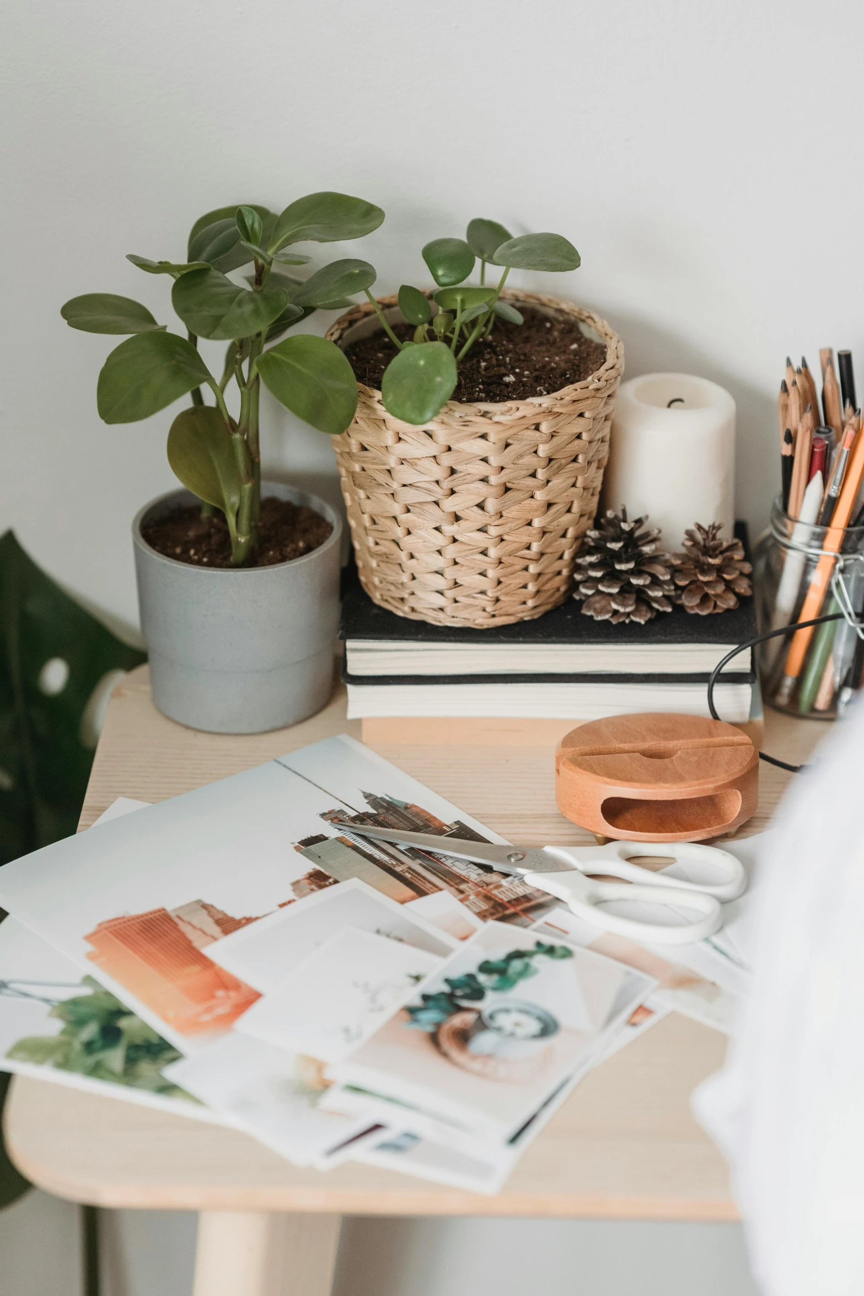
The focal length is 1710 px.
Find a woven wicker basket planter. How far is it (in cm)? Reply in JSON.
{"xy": [477, 491], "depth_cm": 87.3}
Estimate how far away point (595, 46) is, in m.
0.919
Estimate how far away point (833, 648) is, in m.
0.948
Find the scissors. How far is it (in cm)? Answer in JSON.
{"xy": [602, 893], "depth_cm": 81.5}
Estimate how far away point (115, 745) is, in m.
0.949
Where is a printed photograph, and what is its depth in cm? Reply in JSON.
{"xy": [496, 1029], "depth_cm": 75.1}
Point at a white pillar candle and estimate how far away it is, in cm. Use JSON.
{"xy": [672, 454], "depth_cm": 93.9}
